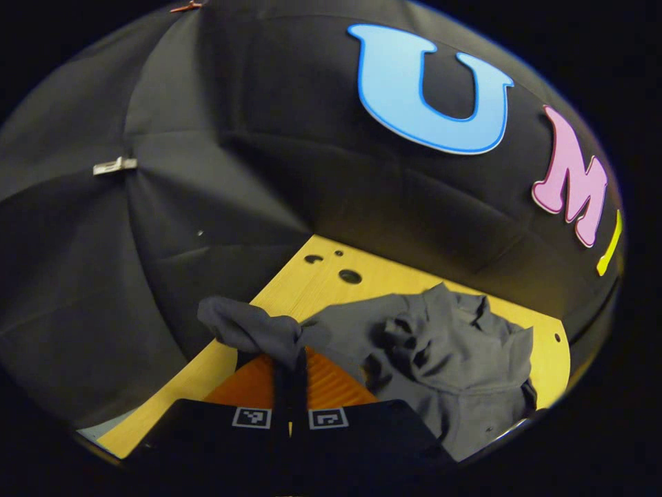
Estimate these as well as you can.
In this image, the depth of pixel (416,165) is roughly 37.5 centimeters.
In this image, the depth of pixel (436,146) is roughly 33.1 centimeters.
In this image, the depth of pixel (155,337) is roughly 44.5 centimeters.
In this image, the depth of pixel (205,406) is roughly 5.7 centimeters.
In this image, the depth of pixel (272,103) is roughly 35.7 centimeters.
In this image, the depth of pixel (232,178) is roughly 47.4 centimeters.
